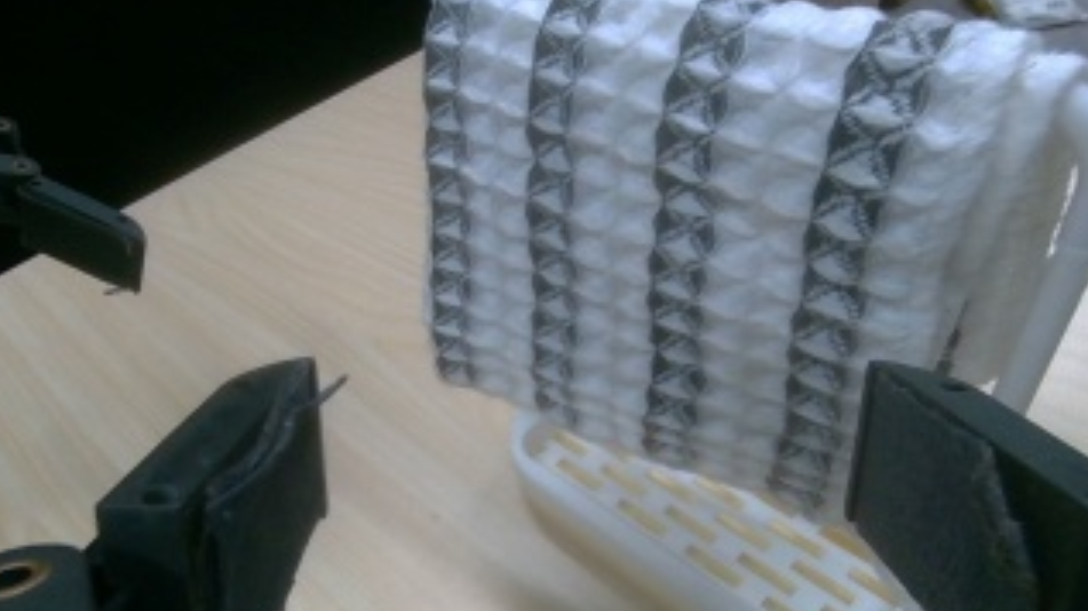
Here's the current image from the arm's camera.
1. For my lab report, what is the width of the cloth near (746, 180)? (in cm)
14.4 centimeters.
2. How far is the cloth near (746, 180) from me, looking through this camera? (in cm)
15.0 centimeters.
